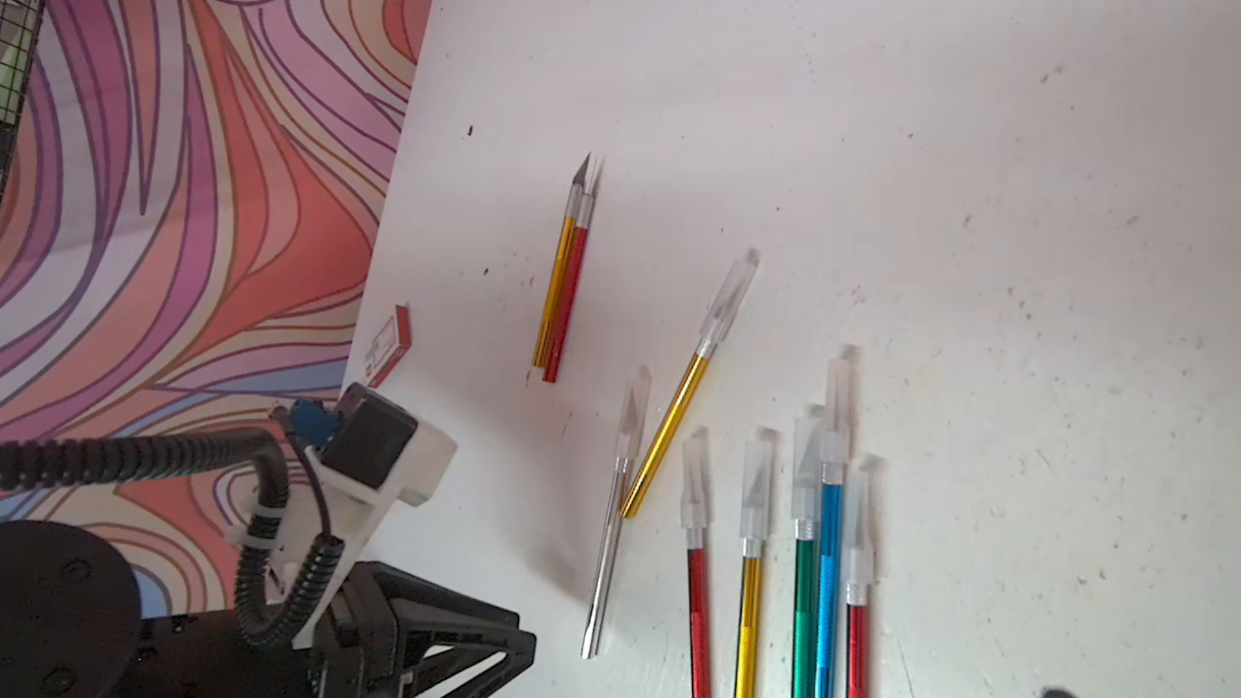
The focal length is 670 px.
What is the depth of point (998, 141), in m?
0.264
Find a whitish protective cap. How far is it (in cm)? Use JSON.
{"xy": [696, 442], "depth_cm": 34.3}
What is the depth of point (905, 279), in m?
0.281
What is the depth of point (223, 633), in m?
0.258
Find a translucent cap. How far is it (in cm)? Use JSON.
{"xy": [736, 285], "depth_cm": 34.2}
